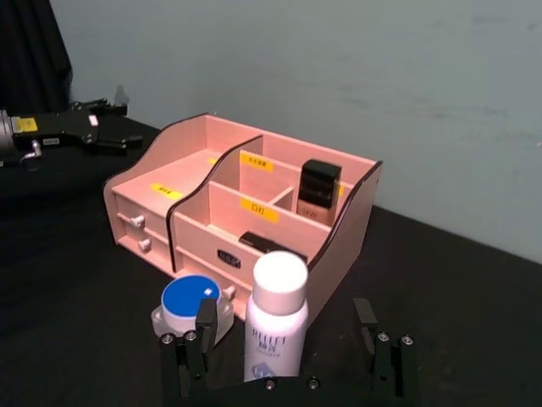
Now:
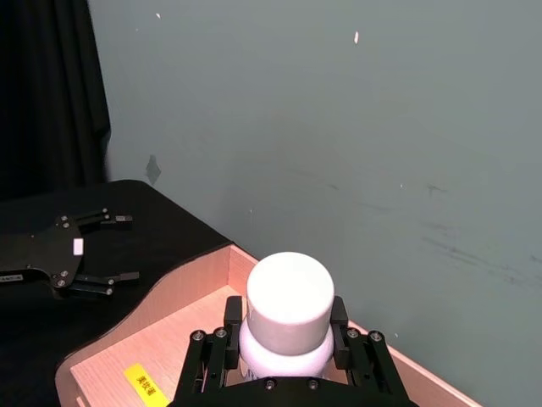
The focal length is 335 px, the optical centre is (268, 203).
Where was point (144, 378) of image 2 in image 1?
[162, 188]
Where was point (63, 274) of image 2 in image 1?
[88, 135]
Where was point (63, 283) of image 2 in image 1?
[90, 141]
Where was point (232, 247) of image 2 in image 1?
[207, 116]
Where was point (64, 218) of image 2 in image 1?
[77, 105]
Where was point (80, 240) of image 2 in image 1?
[94, 116]
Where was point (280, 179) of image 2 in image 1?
[235, 79]
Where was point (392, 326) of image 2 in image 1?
hidden
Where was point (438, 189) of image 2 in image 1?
[346, 60]
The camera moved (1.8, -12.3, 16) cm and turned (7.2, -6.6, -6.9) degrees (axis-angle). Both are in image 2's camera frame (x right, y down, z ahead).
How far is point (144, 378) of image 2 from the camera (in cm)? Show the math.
Same point in image 1: (162, 188)
Lens distortion: small
Corrected for the turn = (162, 188) rotated by (-7.2, 6.6, 6.9) degrees = (203, 220)
Disparity in y = 220 - 378 = -158 px
Pixels from centre = 220 - 203 = 17 px
Depth = (focal length * move down - pixels from centre * move ahead) / disparity = (335 * (-12.3) - 17 * 16) / (-158) = (-4120.5 - 272) / (-158) = -4392.5 / (-158) = 27.8 cm
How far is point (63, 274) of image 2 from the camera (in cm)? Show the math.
Same point in image 1: (88, 135)
Lens distortion: small
Corrected for the turn = (88, 135) rotated by (-7.2, 6.6, 6.9) degrees = (144, 163)
Disparity in y = 163 - 274 = -111 px
Pixels from centre = 163 - 203 = -40 px
Depth = (focal length * move down - pixels from centre * move ahead) / disparity = (335 * (-12.3) - (-40) * 16) / (-111) = (-4120.5 - (-640)) / (-111) = -3480.5 / (-111) = 31.4 cm
